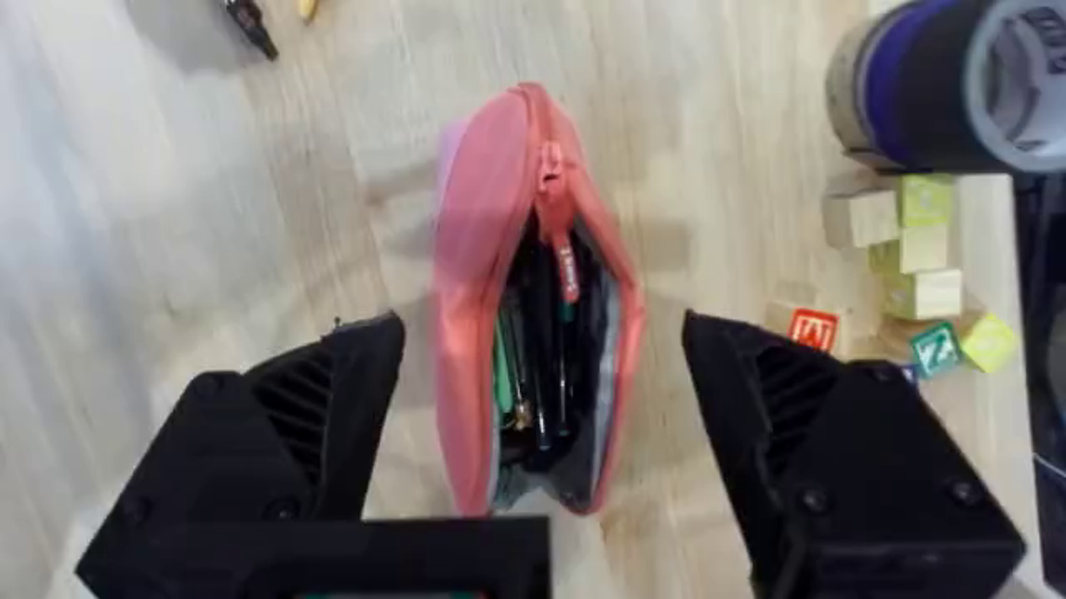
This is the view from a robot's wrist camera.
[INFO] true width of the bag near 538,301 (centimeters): 11
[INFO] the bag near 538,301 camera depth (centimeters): 33
